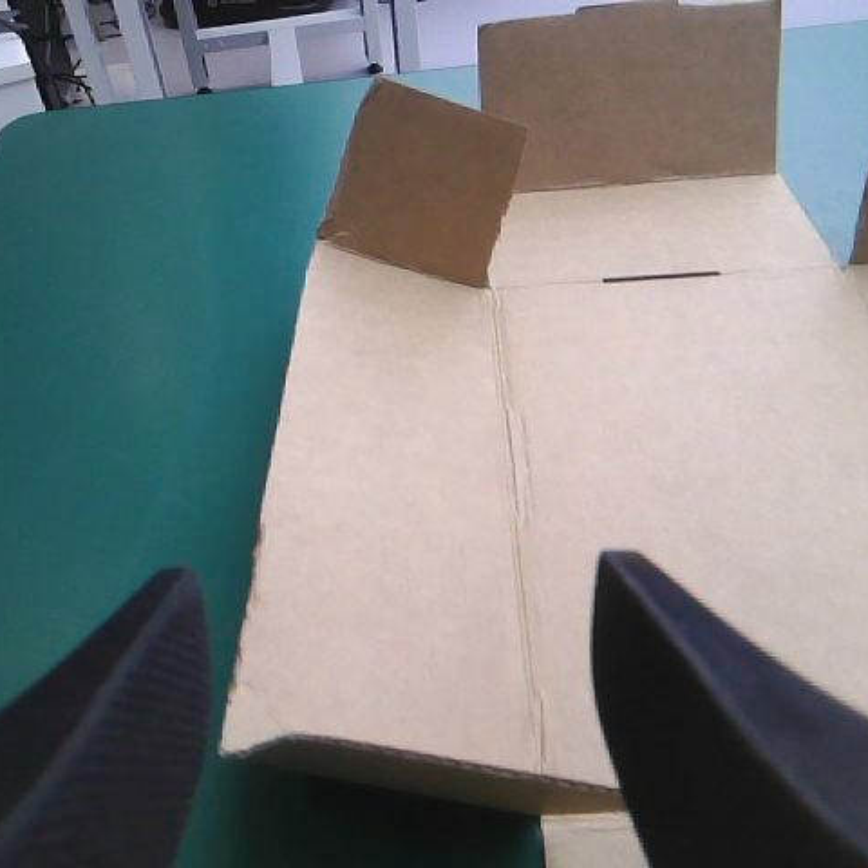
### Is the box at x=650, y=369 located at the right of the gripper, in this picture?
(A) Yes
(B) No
A

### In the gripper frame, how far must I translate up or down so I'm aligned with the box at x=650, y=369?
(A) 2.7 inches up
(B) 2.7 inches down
B

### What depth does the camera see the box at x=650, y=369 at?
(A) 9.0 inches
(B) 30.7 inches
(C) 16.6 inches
C

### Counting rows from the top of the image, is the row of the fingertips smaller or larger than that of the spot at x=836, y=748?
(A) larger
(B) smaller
B

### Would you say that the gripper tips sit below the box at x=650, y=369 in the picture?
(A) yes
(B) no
A

